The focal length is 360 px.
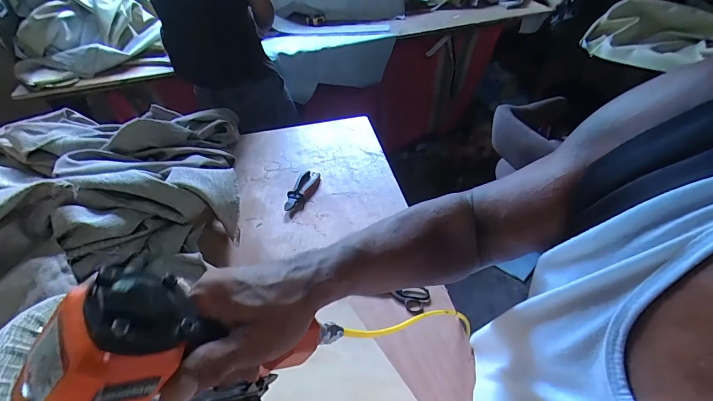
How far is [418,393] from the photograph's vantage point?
621 millimetres

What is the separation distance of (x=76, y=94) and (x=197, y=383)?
161.8 cm

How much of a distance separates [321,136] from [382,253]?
0.888 m

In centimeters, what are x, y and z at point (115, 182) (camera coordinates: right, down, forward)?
(-49.3, -3.6, 73.2)

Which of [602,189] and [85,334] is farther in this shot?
[602,189]

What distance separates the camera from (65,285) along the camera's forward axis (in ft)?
1.994

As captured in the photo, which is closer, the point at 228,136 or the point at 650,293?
the point at 650,293

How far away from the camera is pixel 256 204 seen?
97.1cm

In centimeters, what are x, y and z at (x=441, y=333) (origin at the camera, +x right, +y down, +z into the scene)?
(16.7, 26.0, 69.9)

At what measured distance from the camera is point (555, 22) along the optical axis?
1647 mm

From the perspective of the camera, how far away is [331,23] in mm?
1708

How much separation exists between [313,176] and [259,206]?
0.583ft

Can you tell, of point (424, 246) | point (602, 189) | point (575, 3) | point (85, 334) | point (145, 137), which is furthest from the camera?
point (575, 3)

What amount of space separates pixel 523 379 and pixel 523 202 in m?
0.168

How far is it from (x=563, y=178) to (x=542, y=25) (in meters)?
1.732

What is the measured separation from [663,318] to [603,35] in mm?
1647

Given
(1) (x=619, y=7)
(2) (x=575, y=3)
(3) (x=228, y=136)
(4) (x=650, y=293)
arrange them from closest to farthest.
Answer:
(4) (x=650, y=293) → (3) (x=228, y=136) → (1) (x=619, y=7) → (2) (x=575, y=3)

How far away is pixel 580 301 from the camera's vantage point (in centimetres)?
25.6

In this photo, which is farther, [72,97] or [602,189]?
[72,97]

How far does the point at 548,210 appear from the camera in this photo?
300 mm

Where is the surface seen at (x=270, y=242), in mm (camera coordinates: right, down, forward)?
(-213, 103, 884)

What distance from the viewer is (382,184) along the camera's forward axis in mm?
994

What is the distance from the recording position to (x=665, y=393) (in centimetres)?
19.7
